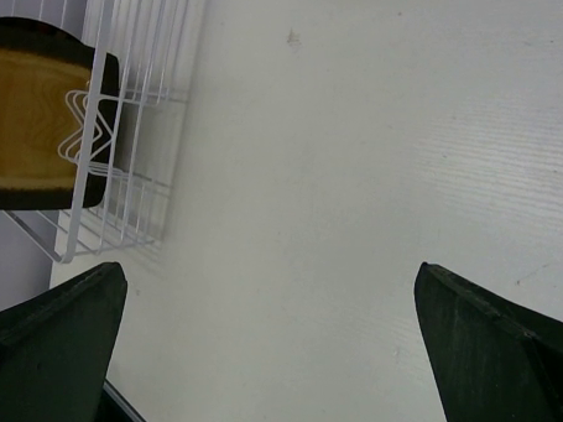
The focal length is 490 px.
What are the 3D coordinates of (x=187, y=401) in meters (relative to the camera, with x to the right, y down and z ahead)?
(-0.099, 0.200, 0.510)

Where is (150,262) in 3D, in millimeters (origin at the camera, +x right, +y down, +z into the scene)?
(-157, 62, 579)

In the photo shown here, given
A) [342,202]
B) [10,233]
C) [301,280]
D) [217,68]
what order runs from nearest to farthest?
[342,202], [301,280], [217,68], [10,233]

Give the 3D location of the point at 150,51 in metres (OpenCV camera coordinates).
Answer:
(-0.164, -0.199, 0.600)

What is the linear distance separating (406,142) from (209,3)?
11.77 inches

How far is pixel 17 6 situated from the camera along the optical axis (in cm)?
71.7

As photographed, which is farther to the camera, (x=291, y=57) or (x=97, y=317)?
(x=291, y=57)

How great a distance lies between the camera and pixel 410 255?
336 millimetres

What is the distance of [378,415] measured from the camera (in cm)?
34.8

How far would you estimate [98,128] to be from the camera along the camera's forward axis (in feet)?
1.87

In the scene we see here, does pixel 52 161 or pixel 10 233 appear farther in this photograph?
pixel 10 233

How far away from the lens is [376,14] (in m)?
0.37

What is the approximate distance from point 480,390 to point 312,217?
300 millimetres

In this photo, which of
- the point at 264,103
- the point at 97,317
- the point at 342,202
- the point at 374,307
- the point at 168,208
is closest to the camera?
the point at 97,317

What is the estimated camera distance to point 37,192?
0.57 metres

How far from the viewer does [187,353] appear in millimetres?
515

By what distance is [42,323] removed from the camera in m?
0.10

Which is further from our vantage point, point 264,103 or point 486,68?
point 264,103

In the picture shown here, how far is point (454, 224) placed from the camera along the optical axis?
1.034 ft

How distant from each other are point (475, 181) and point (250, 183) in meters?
0.21

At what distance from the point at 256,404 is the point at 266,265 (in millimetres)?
124

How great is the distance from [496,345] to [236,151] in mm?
397

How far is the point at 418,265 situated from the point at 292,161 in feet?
0.48
